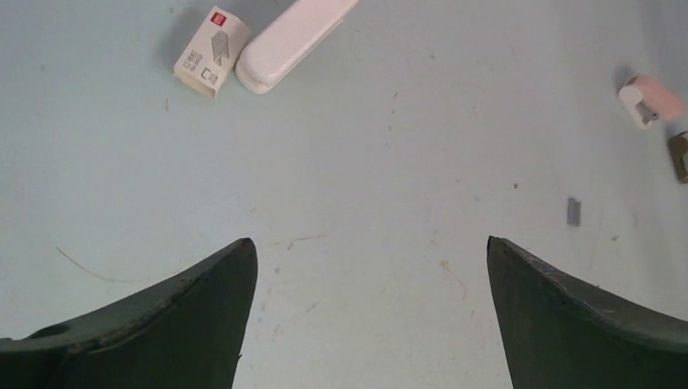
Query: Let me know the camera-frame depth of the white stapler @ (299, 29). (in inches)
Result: 11.6 inches
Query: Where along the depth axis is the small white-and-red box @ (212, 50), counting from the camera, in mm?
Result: 292 millimetres
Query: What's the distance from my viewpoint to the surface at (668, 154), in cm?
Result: 52.3 centimetres
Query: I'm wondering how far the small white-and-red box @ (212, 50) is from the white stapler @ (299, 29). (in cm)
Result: 5.9 centimetres
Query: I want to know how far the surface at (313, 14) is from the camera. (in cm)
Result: 29.9 centimetres
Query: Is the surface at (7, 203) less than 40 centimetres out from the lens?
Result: Yep
